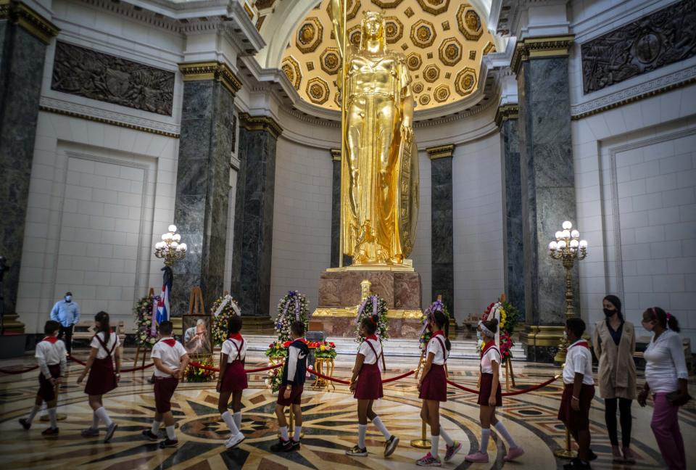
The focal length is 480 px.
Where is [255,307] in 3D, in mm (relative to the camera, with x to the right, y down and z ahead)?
(-2975, 2322, 15508)

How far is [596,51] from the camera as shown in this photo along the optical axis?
35.2 feet

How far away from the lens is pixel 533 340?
1027 centimetres

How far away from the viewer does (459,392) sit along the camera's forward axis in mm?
7289

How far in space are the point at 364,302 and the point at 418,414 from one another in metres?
4.54

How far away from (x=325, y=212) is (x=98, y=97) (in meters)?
9.28

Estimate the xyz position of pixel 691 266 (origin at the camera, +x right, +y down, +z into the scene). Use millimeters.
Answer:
(6574, 604, 9227)

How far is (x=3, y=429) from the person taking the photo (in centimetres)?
480

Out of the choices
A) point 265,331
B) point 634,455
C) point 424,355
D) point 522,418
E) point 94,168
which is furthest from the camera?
point 265,331

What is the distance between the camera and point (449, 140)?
18.8 m

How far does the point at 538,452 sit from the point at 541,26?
32.8 feet

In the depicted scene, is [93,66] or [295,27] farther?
[295,27]

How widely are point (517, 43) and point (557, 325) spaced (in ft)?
21.8

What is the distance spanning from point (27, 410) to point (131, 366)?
3.55m

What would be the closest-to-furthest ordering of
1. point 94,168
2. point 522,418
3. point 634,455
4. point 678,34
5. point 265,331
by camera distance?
point 634,455 → point 522,418 → point 678,34 → point 94,168 → point 265,331

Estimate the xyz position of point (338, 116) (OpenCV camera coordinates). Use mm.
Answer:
(-389, -4717, 19172)

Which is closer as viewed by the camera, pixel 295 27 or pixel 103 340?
pixel 103 340

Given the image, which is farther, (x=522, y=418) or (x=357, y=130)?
(x=357, y=130)

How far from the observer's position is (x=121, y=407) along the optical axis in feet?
19.2

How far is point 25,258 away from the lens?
1080 cm

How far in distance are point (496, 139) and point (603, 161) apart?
6.93 m

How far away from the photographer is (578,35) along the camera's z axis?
11031 millimetres

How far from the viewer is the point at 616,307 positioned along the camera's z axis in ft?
14.1
